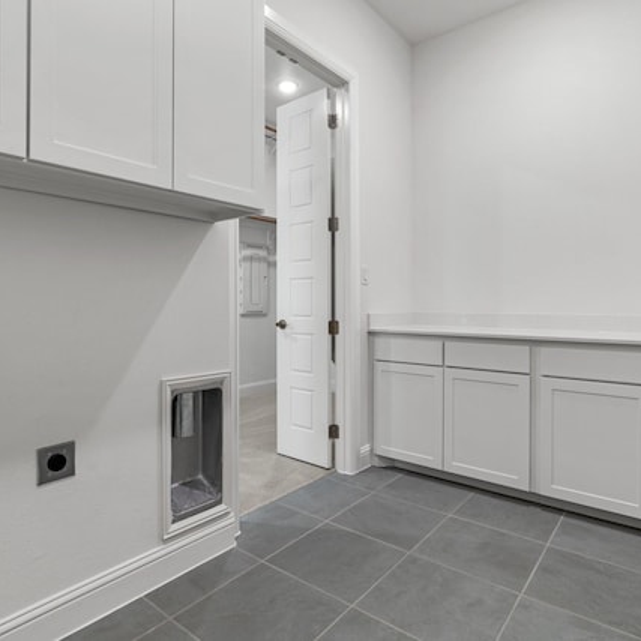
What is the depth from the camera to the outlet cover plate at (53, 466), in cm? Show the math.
Edges: (74, 441), (37, 485)
Actual size across the view ≈ 17.8 cm
Size in the image = √((74 - 37)² + (485 - 441)²) = 57 px
Focal length ≈ 460 px
Depth = focal length × actual size / size in the image = 460 × 17.8 / 57 = 143.6 cm
